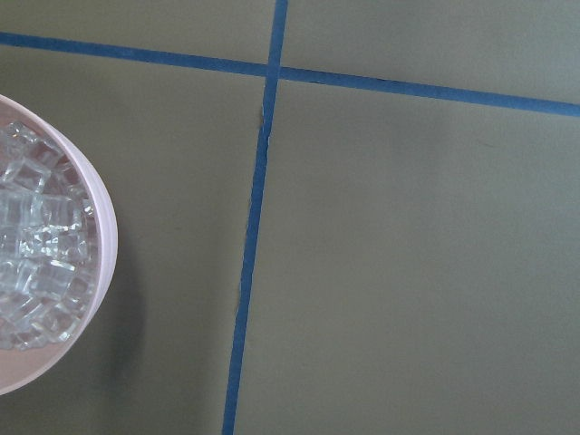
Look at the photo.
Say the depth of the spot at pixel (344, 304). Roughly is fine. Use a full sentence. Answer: From the look of it, the spot at pixel (344, 304) is 36 centimeters from the camera.
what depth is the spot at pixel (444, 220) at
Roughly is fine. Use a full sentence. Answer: The spot at pixel (444, 220) lies at roughly 35 centimeters from the camera.
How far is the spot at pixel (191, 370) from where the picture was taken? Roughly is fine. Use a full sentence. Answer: The spot at pixel (191, 370) sits 36 centimeters from the camera.
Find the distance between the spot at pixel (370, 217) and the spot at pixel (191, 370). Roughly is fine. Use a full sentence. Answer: distance from the spot at pixel (370, 217) to the spot at pixel (191, 370) is roughly 20 centimeters
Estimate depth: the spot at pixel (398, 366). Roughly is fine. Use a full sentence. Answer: The camera depth at the spot at pixel (398, 366) is 36 centimeters.
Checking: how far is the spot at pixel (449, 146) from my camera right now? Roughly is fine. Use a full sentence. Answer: The camera depth at the spot at pixel (449, 146) is 35 centimeters.
